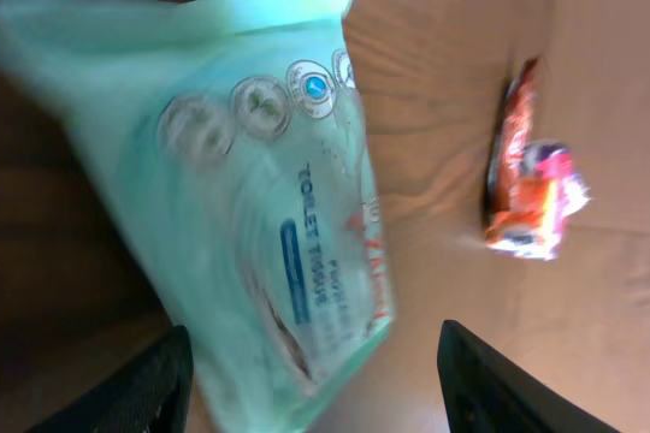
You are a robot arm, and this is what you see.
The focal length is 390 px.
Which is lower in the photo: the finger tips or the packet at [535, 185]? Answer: the finger tips
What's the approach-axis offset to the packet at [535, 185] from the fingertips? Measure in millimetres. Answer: 284 millimetres
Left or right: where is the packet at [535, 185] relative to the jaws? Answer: right
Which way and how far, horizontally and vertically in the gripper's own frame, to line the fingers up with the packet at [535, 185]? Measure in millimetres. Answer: right 217 millimetres, then down 59 millimetres
